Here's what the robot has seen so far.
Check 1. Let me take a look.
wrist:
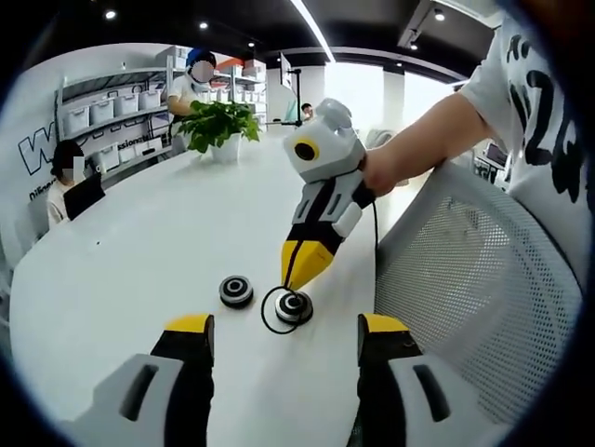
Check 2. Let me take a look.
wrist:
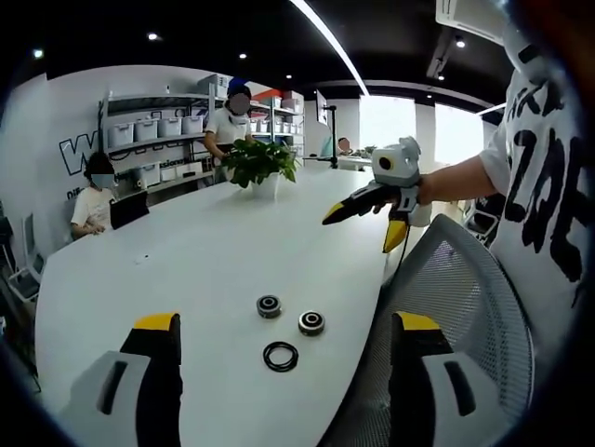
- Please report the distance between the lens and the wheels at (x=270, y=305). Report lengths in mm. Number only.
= 306
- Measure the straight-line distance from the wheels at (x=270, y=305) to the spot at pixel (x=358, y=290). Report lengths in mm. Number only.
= 176
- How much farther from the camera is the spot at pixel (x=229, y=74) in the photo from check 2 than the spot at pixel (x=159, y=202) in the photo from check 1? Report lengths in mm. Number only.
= 2232
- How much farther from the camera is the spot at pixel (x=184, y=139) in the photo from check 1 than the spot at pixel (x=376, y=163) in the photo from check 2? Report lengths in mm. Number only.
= 966
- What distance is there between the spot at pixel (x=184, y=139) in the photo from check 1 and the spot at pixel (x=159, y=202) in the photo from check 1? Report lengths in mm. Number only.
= 1082
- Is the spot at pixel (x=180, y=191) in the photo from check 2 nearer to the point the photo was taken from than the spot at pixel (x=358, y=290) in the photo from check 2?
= Nope.
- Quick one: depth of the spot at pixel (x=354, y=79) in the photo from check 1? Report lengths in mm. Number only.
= 3989
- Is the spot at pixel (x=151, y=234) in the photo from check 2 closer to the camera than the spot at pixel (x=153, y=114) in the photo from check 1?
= Yep.
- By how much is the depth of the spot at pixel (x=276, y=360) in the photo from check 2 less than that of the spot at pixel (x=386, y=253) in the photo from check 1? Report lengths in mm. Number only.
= 73
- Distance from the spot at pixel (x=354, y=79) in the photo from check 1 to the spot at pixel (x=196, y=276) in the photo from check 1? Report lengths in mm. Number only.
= 5723
